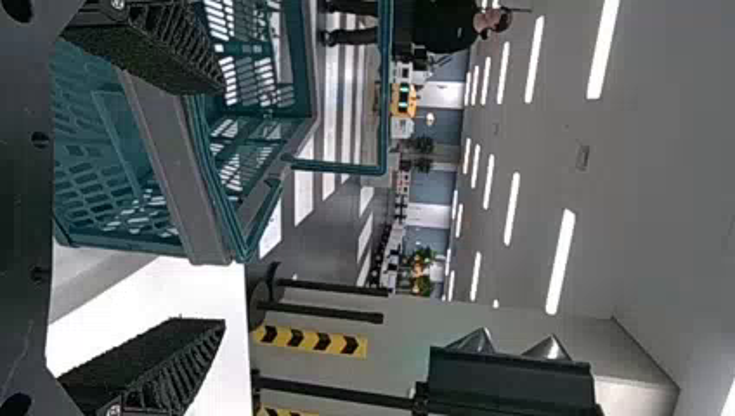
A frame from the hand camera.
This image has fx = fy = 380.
Give me the depth of the crate at (186,163). 0.25m
What's the distance to the spot at (515,373) from the camera position? 1.67m
Please report the distance between the lens and the spot at (689,177). 2.30m
depth from camera for the spot at (264,247) 2.66m
